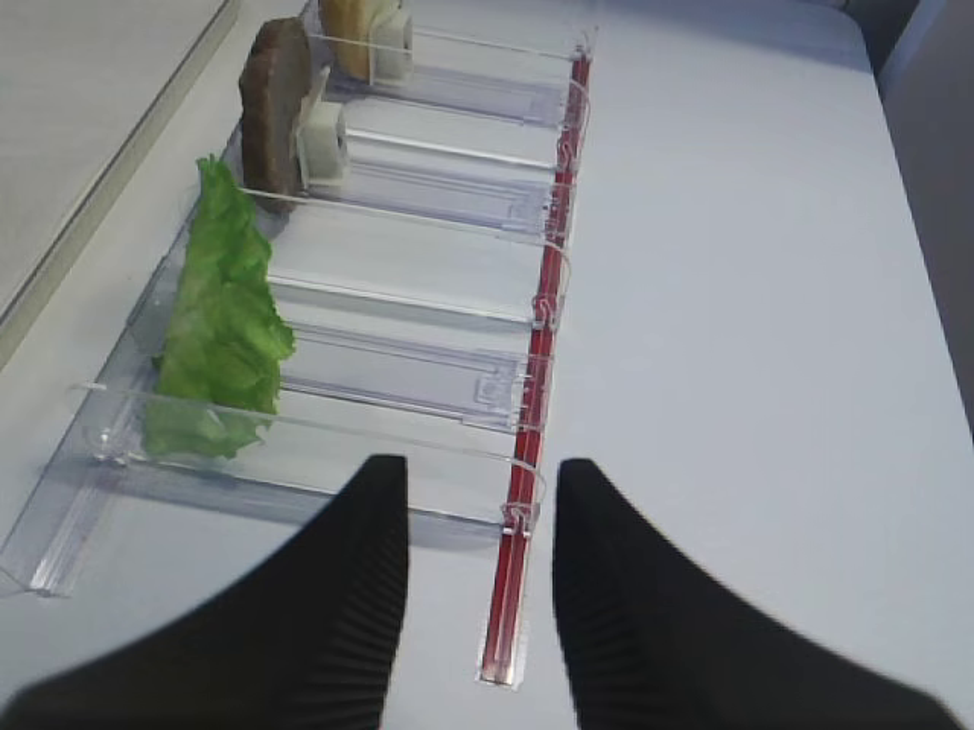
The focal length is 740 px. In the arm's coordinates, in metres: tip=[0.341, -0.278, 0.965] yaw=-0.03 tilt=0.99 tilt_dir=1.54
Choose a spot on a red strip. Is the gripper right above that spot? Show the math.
Red strip: at (534, 455)
Spot straight below the gripper: (478, 692)
Error right in the picture ~ 0.023 m
Error up in the picture ~ 0.094 m
Picture right, in the arm's axes = (cos(yaw), sin(yaw)) = (cos(-0.03), sin(-0.03)) = (1.000, -0.030)
Picture up, in the arm's axes = (-sin(yaw), cos(yaw)) = (0.030, 1.000)
Move = error right * picture right + error up * picture up = 0.023 * (1.000, -0.030) + 0.094 * (0.030, 1.000) = (0.026, 0.093) m
Target = tip + move = (0.341, -0.278) + (0.026, 0.093) = (0.367, -0.185) m
Length of the move = sqrt(0.026**2 + 0.093**2) = 0.097 m
Lined up (within 0.02 m)? 0.097 >= 0.02, so no
